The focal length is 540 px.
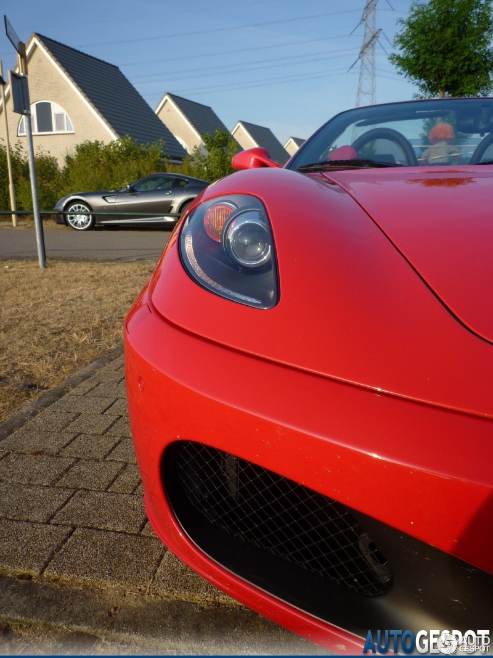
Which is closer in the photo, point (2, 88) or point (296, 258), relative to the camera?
point (296, 258)

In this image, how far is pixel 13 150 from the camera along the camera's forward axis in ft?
67.6

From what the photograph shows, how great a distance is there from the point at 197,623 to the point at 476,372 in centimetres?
91

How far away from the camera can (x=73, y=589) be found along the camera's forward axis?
1.42 meters

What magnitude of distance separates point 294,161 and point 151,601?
1906 millimetres

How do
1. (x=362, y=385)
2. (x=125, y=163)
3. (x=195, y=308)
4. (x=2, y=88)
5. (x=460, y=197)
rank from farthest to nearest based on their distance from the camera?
(x=125, y=163), (x=2, y=88), (x=460, y=197), (x=195, y=308), (x=362, y=385)

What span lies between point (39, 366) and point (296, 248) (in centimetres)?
231

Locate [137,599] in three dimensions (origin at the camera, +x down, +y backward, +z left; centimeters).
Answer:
(70, -139, 28)

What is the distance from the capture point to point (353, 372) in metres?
0.95

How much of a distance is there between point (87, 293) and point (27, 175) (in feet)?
45.6

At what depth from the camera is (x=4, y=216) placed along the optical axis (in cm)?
1538

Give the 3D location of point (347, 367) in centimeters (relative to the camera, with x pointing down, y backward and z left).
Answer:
(7, -97, -18)

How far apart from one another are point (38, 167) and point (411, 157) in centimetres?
1681

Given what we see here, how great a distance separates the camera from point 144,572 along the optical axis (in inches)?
58.2

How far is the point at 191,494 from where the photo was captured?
3.90 feet

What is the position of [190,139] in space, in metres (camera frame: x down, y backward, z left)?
(-12.54, -35.72, 3.71)

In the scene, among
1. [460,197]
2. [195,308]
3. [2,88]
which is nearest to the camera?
[195,308]

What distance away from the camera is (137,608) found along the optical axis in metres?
1.36

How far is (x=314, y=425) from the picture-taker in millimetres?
897

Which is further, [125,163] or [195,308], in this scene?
[125,163]

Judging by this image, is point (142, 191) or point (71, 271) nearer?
point (71, 271)

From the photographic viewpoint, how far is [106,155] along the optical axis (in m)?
16.4

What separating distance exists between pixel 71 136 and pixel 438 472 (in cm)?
2403
